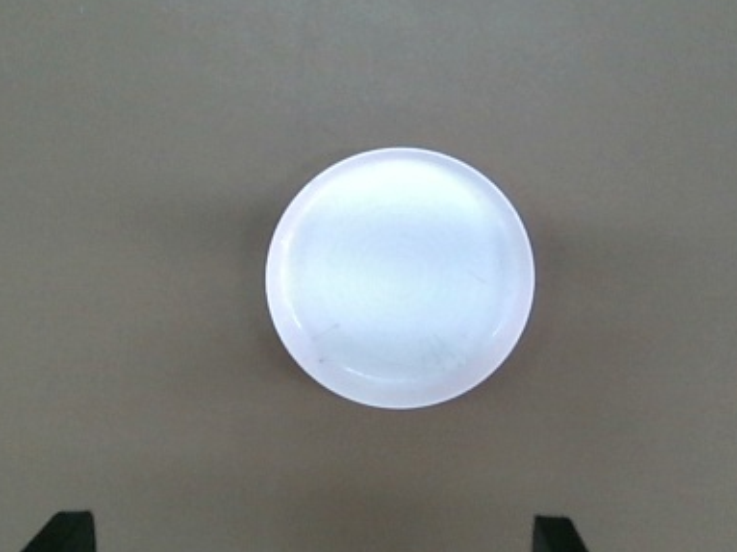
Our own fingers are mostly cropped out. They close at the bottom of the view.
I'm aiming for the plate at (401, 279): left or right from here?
Pretty sure it's right.
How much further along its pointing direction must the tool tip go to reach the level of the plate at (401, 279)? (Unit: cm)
Close to 36.1 cm.
